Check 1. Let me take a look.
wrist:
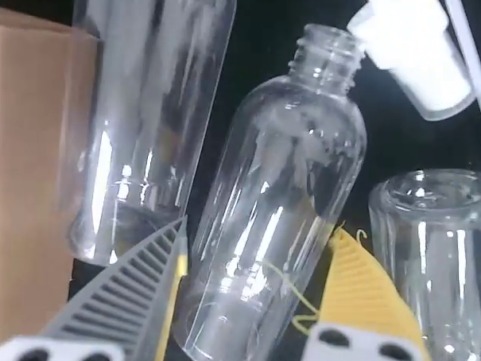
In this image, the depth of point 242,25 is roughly 12.9cm.
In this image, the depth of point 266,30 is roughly 12.9cm.
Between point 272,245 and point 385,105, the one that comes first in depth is point 272,245.
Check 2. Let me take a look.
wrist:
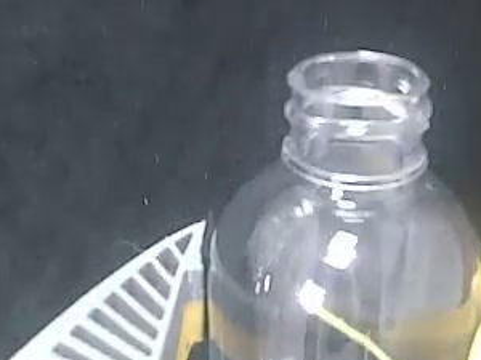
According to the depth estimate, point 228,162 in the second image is 21.1cm from the camera.
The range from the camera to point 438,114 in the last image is 20.8cm.
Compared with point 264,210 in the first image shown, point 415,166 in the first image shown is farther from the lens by 3.1cm.
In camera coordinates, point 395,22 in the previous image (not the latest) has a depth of 11.2cm.
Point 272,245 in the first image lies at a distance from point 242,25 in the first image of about 7.7cm.
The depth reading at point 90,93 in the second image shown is 21.4cm.
